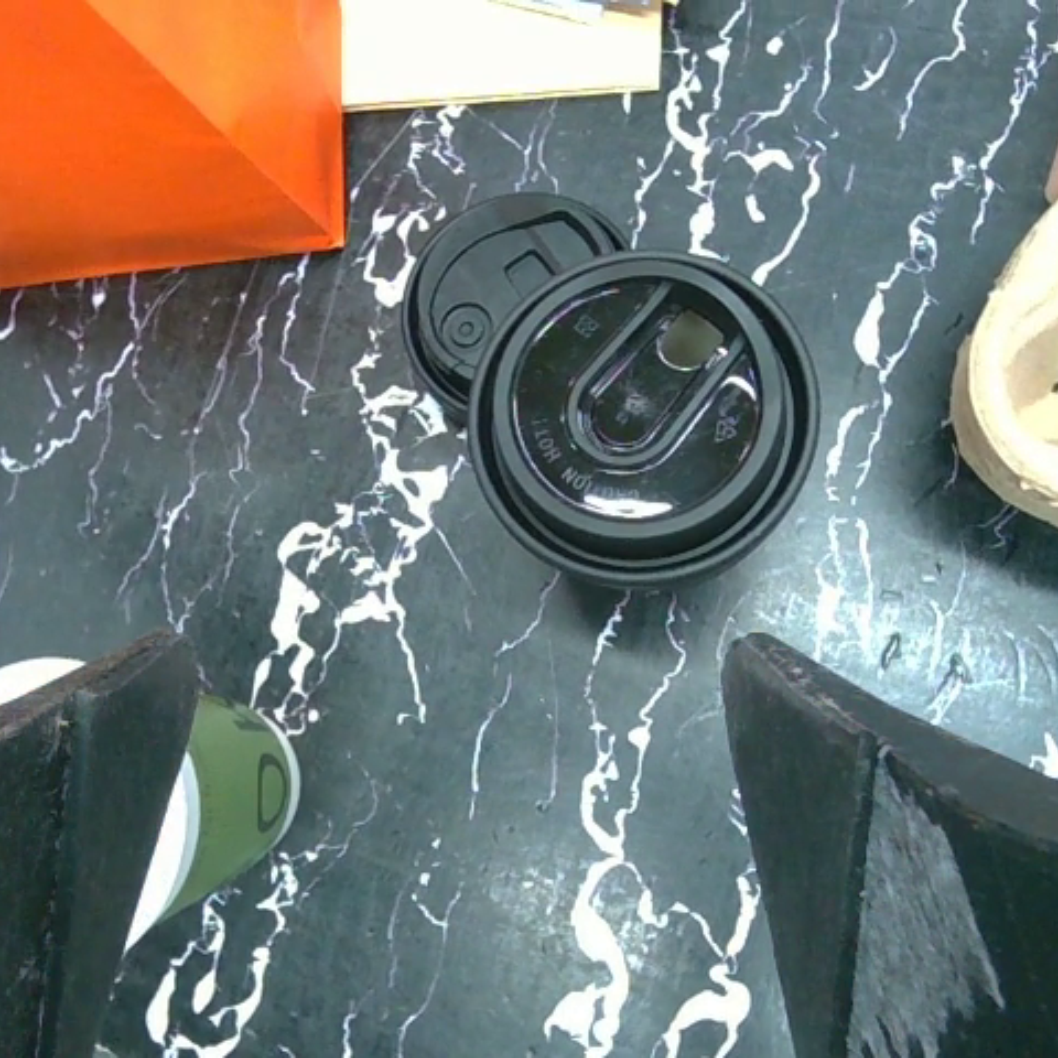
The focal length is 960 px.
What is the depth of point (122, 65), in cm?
25.7
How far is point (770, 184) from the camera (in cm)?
35.9
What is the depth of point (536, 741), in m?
0.34
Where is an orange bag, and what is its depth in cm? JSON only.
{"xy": [29, 142], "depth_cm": 29.7}
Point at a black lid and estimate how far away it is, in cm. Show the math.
Location: (646, 391)
Endpoints: (643, 254), (643, 585)
Apparent span = 585 - 254 = 331 px
Physical span ≈ 8.1 cm
Depth = focal length * physical span / apparent span = 960 * 8.1 / 331 = 23.5 cm
